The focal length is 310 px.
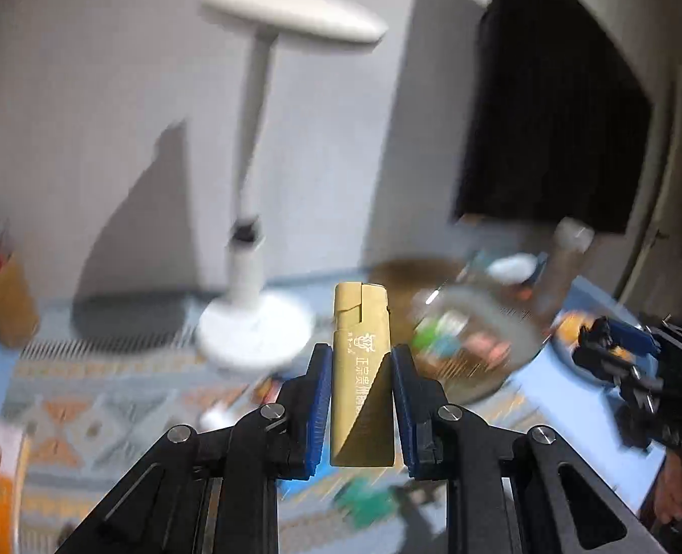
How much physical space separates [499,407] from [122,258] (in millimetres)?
561

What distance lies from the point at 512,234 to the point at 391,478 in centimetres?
62.9

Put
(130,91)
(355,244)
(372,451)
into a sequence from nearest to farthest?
(372,451) → (130,91) → (355,244)

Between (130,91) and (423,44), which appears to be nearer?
(130,91)

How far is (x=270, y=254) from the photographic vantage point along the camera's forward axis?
18.63 inches

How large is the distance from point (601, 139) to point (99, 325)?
3.423ft

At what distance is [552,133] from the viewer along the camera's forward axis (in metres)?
0.417

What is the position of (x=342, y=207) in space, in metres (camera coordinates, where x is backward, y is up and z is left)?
(-0.481, 0.109, -0.001)

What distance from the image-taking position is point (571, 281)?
450 mm

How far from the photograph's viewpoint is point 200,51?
288 mm

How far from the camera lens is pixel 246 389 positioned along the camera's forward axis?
0.324 meters

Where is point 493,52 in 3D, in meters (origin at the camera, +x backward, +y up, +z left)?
(-0.315, 0.318, -0.210)

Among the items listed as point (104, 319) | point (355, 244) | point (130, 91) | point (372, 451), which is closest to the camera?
point (372, 451)

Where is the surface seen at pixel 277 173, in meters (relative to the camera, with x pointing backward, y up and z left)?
(-0.415, 0.146, 0.090)

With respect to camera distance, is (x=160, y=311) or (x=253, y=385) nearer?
(x=253, y=385)

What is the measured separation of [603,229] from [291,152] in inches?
34.52

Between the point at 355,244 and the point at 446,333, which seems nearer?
the point at 446,333

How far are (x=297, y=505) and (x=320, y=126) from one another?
0.452 m

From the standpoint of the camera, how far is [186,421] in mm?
271

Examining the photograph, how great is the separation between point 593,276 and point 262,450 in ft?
4.921

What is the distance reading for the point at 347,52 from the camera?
1.164 ft

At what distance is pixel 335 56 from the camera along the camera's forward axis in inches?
13.92

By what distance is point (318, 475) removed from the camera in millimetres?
246
